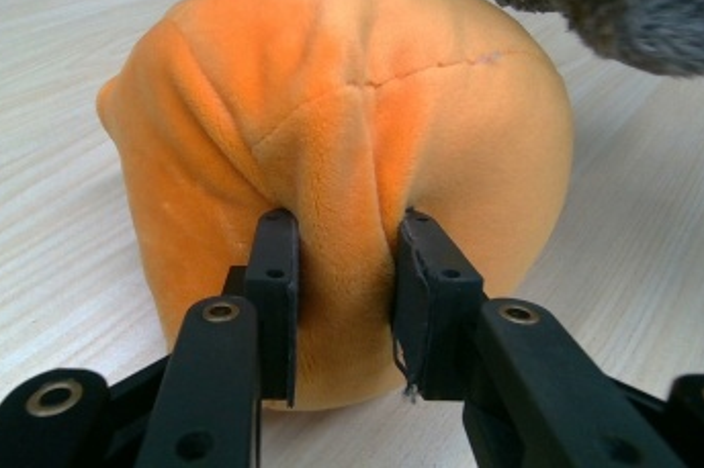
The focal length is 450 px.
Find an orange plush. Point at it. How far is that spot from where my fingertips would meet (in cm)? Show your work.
Where the fingertips would meet: at (343, 252), depth ≈ 11.4 cm
Orange plush: at (348, 99), depth ≈ 10.0 cm
Forward = object depth − fingertip depth = 10.0 − 11.4 = -1.4 cm
Right of the fingertips ≈ 0.0 cm
Down from the fingertips ≈ -3.6 cm
Straight-line distance = √(forward² + right² + down²) = √((-1.4)² + 0.0² + (-3.6)²) = 3.9 cm
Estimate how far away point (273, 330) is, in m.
0.076
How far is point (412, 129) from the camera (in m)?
0.106
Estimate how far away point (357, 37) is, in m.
0.106
